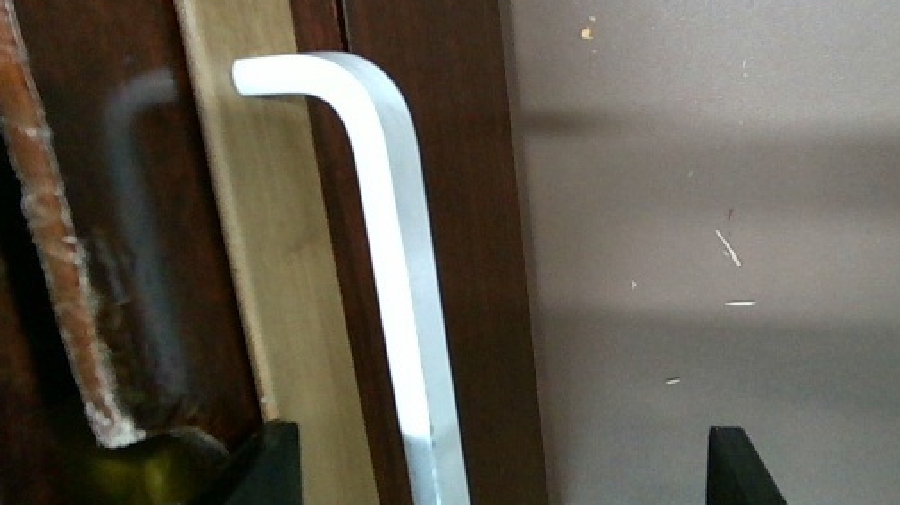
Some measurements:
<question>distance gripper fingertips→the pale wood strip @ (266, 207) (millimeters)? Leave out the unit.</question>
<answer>78</answer>
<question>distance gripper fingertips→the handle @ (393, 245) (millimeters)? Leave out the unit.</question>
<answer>62</answer>
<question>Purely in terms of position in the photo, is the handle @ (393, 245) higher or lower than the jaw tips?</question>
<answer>higher</answer>
